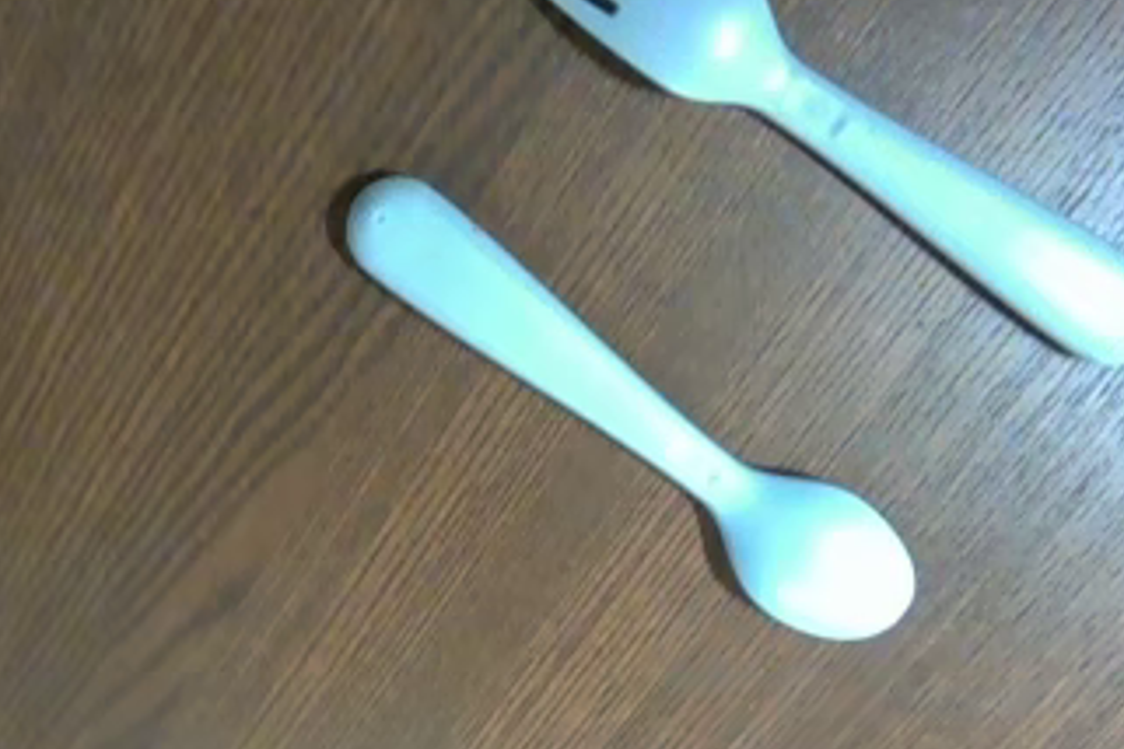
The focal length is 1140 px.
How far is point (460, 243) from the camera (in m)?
0.237
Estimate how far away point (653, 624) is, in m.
0.275
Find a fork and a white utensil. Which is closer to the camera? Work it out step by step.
Fork: pixel (670, 5), depth ≈ 21.7 cm
White utensil: pixel (817, 554), depth ≈ 25.8 cm
Depths: 21.7 < 25.8
Closer to the camera: fork
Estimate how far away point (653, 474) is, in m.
0.261
